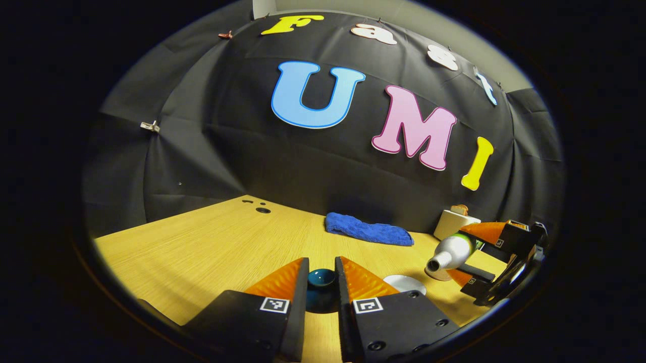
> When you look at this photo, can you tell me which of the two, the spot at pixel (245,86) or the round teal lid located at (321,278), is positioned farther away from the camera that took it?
The spot at pixel (245,86)
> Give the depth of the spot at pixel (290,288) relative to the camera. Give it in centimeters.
8.6 centimeters
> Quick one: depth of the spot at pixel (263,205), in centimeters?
62.3 centimeters
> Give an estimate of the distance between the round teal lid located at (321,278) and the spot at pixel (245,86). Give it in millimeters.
730 millimeters
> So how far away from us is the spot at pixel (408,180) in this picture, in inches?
23.1 inches
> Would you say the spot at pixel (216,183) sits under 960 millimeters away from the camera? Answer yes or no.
Yes
